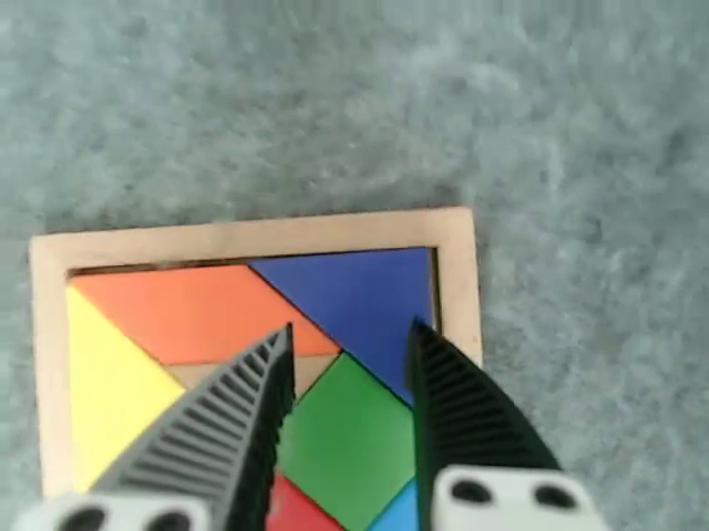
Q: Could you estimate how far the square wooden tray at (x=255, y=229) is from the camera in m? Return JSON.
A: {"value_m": 0.136}
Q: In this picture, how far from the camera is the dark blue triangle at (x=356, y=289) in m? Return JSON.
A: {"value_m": 0.134}
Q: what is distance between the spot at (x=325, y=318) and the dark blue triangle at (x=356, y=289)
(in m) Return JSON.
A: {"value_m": 0.011}
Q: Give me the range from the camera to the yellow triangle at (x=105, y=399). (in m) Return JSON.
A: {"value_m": 0.135}
